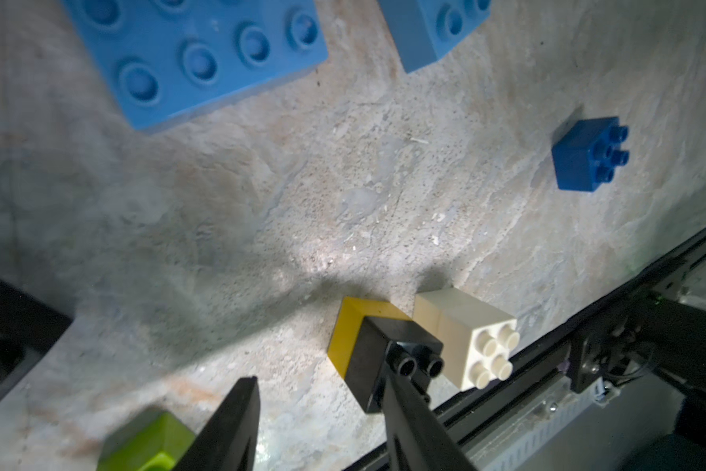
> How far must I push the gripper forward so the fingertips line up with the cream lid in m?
not in this picture
